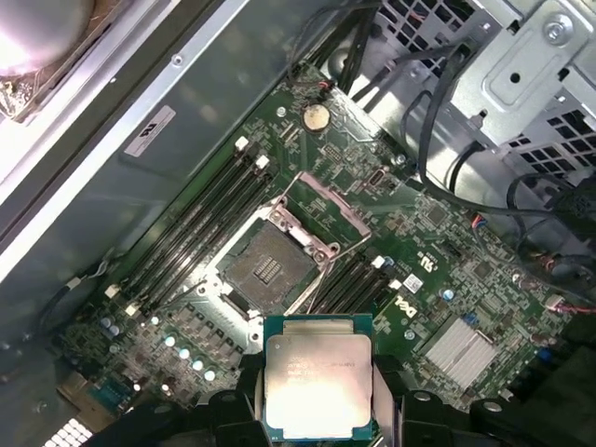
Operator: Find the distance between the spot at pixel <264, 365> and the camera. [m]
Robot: Around 0.143 m.
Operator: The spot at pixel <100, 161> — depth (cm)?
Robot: The camera is 14.1 cm from the spot at pixel <100, 161>.
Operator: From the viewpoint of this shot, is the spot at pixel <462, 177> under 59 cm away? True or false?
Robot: True.
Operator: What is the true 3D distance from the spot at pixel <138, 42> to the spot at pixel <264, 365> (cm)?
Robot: I get 29.4 cm.
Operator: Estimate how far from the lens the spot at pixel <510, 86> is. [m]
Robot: Estimated at 0.212 m.
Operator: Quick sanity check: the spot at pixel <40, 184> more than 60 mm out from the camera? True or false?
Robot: True.
